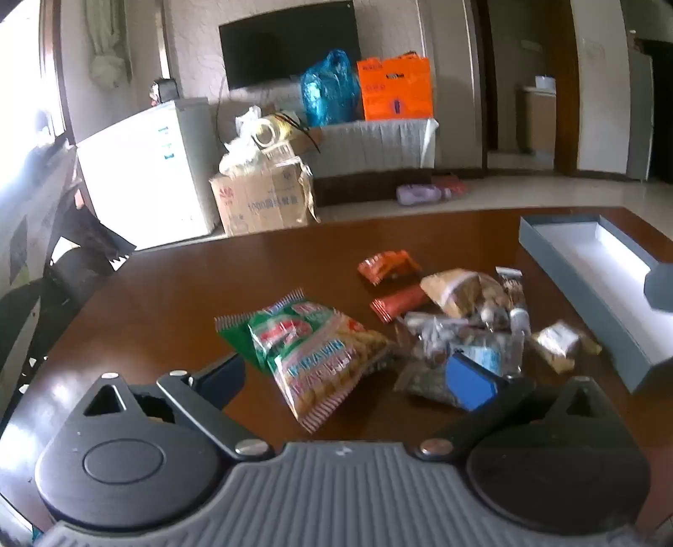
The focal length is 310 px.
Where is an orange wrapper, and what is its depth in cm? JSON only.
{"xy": [391, 264], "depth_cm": 38.3}
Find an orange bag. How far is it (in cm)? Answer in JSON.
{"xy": [396, 86], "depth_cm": 151.4}
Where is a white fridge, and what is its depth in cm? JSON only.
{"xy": [148, 169], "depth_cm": 149.4}
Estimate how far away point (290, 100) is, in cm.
191.4
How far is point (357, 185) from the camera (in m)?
1.87
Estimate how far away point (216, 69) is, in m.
1.73
